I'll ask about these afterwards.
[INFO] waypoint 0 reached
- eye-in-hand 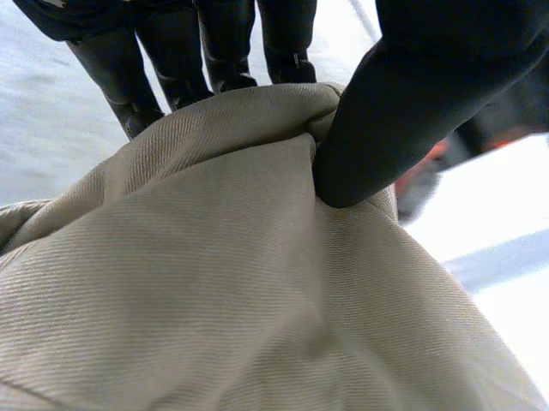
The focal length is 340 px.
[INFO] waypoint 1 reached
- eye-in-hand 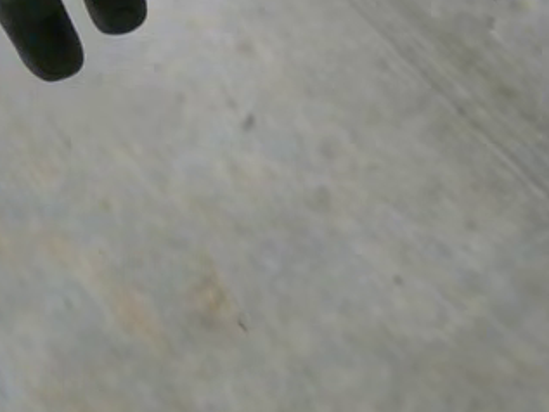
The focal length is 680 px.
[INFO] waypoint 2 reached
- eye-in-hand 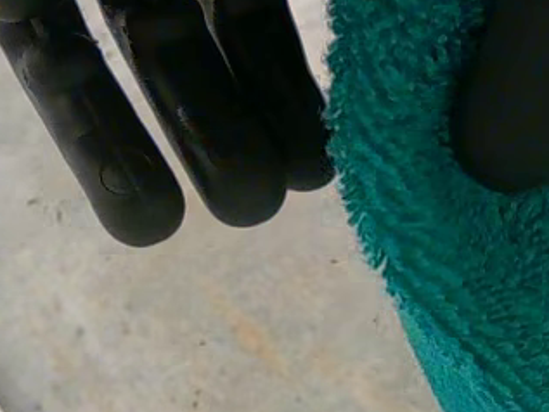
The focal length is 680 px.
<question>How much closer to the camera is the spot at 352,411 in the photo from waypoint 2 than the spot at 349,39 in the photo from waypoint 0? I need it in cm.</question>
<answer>146.6</answer>
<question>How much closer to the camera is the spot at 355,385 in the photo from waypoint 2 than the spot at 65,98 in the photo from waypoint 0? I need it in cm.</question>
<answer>9.2</answer>
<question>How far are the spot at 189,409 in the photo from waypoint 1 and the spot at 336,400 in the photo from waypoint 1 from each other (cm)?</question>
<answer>11.2</answer>
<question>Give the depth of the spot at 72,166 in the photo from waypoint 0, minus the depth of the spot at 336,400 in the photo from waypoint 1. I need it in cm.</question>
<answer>10.1</answer>
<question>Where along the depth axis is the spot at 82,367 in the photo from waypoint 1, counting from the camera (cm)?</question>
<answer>53.5</answer>
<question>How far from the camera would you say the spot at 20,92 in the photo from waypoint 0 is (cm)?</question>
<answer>58.3</answer>
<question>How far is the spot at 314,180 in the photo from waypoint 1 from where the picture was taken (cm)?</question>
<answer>53.0</answer>
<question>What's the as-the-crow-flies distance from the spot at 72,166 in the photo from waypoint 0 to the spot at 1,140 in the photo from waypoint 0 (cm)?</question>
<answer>10.5</answer>
